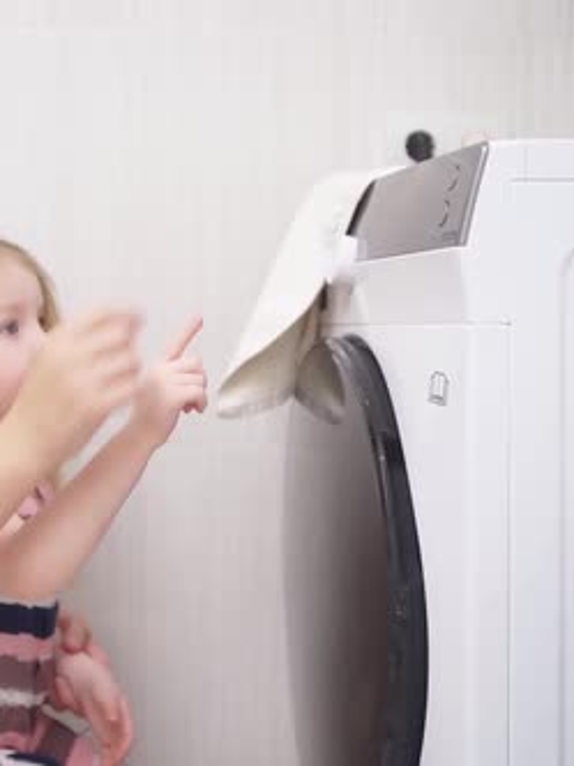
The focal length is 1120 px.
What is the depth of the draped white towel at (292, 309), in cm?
109.4
